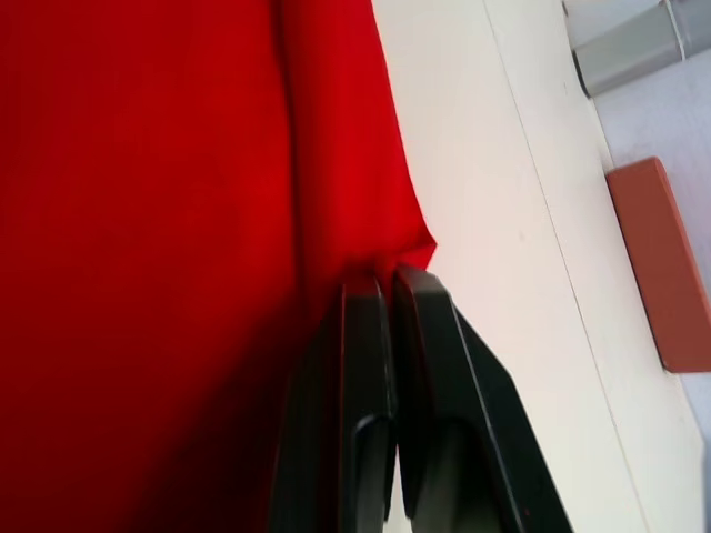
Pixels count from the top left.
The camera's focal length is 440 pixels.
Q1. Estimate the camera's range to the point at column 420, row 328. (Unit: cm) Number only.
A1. 6.7

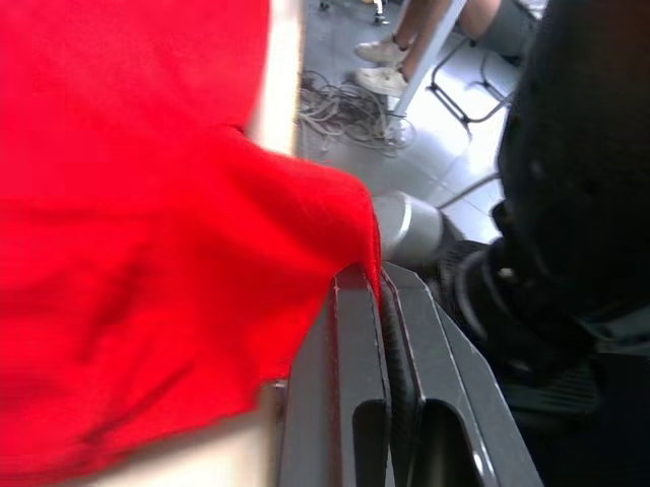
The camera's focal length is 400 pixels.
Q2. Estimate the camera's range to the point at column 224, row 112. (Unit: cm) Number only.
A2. 20.1

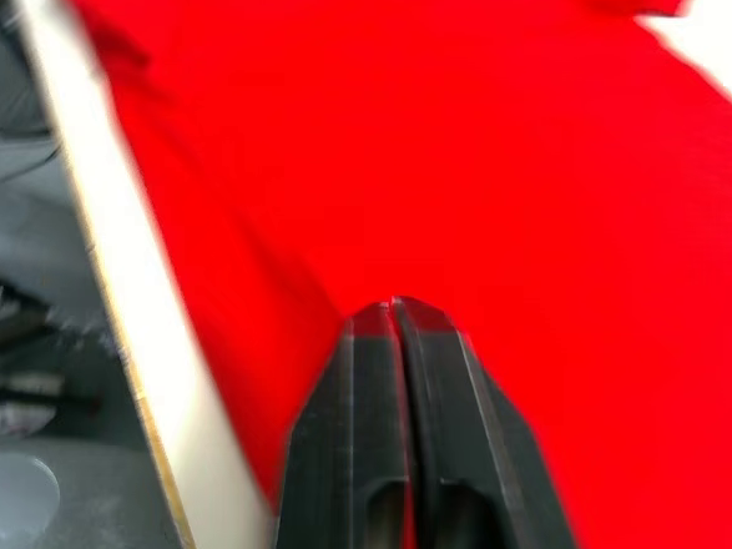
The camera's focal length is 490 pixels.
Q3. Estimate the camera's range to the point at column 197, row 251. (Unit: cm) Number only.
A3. 16.4

